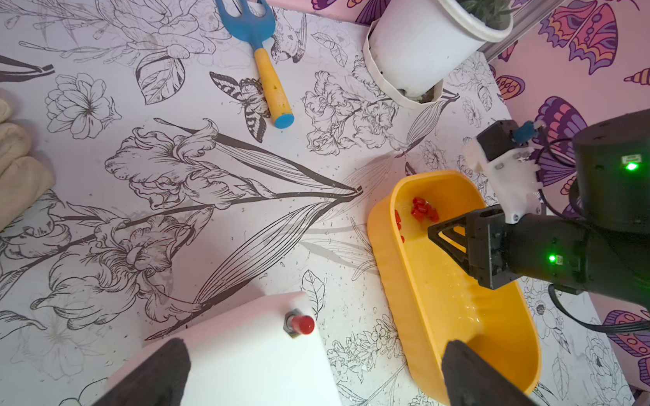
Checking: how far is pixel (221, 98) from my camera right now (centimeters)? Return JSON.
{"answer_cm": 30.5}
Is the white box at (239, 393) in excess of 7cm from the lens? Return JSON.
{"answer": true}
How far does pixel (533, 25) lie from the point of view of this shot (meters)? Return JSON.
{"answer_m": 0.600}
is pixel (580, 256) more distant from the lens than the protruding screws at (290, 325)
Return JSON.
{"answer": true}
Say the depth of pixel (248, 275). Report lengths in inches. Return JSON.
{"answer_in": 10.2}
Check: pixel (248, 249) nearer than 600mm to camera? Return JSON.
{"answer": true}
